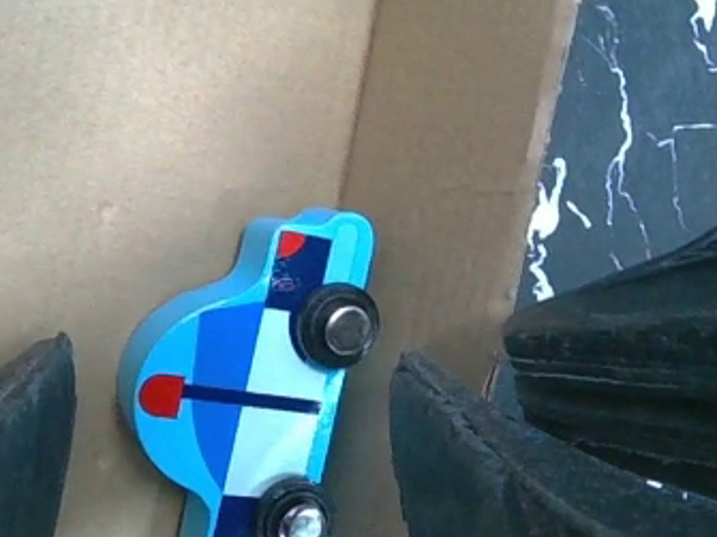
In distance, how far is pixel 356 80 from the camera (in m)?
0.18

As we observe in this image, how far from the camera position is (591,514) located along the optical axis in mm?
79

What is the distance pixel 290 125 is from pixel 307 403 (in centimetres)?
5.7

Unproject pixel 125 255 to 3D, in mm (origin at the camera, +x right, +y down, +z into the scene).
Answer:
(-45, -2, 156)

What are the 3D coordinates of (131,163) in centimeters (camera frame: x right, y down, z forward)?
(-4.3, -2.0, 15.4)

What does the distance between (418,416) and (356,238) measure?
0.04 m

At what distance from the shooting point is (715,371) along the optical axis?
10.5 centimetres

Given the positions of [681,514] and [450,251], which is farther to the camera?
[450,251]

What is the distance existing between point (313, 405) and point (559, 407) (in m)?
0.05

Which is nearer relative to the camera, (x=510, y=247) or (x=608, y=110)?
(x=510, y=247)

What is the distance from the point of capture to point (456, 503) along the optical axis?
0.345ft

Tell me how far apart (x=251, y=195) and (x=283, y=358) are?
0.116 feet

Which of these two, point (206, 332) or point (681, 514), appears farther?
point (206, 332)

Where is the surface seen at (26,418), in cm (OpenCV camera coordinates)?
(-4.6, 2.1, 11.1)

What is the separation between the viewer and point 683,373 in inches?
4.24

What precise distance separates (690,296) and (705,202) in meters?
0.16

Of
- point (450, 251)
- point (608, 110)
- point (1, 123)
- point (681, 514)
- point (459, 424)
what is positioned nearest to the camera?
point (681, 514)

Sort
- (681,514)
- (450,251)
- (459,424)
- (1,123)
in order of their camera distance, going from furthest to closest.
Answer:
(450,251) → (1,123) → (459,424) → (681,514)

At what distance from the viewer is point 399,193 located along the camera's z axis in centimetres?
17.0

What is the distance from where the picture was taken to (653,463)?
0.382 feet

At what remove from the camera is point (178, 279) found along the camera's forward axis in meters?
0.16

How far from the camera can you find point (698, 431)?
0.11 metres

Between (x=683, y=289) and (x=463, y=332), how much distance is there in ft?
0.14
